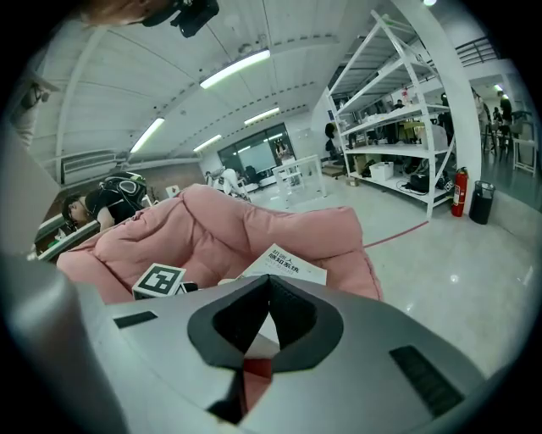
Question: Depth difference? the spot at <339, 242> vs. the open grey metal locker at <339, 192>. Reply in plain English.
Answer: I can't tell, because I don't see any open grey metal locker.

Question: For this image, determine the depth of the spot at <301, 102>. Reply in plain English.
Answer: Depth: 3.73 m.

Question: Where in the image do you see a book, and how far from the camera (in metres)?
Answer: <283, 264>, 0.31 m

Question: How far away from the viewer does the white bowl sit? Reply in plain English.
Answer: I don't see any white bowl in this image.

